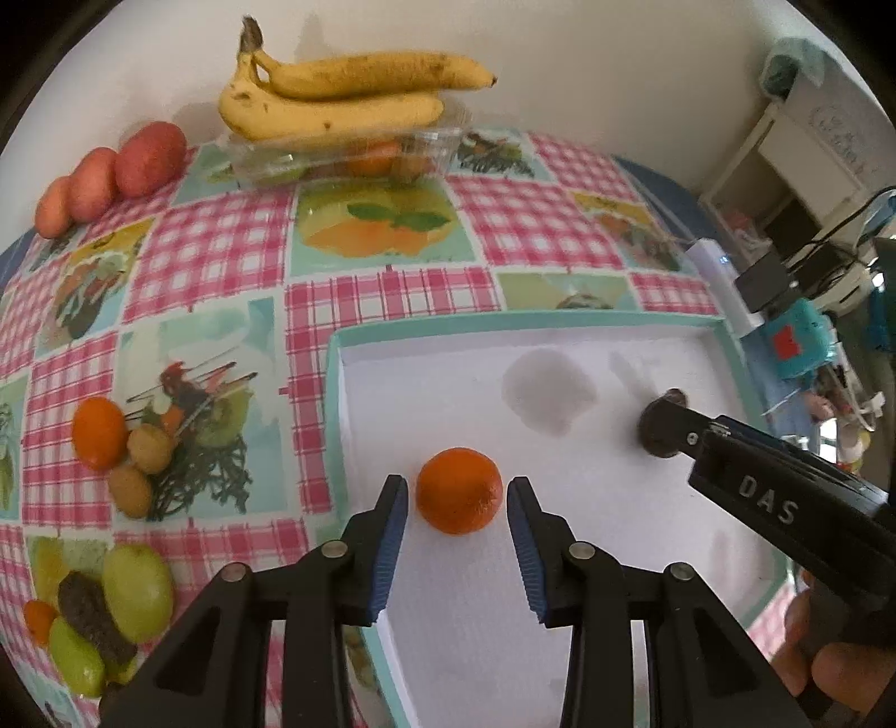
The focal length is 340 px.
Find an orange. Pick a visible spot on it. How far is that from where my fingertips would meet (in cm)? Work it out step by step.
Where the fingertips would meet: at (453, 483), depth ≈ 13.1 cm
Orange: at (460, 490), depth ≈ 12.3 cm
Forward = object depth - fingertip depth = 12.3 - 13.1 = -0.8 cm
Right of the fingertips ≈ 0.3 cm
Down from the fingertips ≈ 0.1 cm
Distance = sqrt(forward^2 + right^2 + down^2) = sqrt((-0.8)^2 + 0.3^2 + 0.1^2) = 0.9 cm
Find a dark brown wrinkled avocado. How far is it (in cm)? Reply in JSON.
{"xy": [665, 450], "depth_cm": 16.5}
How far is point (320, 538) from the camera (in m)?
0.135
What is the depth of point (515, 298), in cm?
20.0
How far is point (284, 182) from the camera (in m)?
0.203
